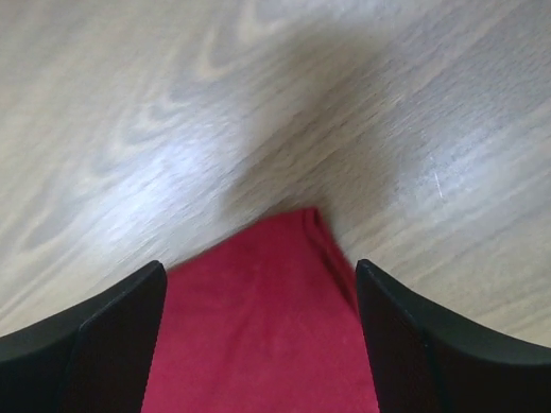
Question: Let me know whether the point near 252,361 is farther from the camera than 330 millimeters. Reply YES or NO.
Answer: NO

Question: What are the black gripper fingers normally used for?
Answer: They are used to grasp and hold objects.

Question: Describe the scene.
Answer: A piece of red fabric lies on a light wood-grain surface, with a folded corner pointing toward the top of the photo. Two black gripper fingers reach in from the bottom left and bottom right. Light reflects off the surface, and a soft shadow falls beyond the fabric.

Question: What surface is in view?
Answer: A light wood-grain surface.

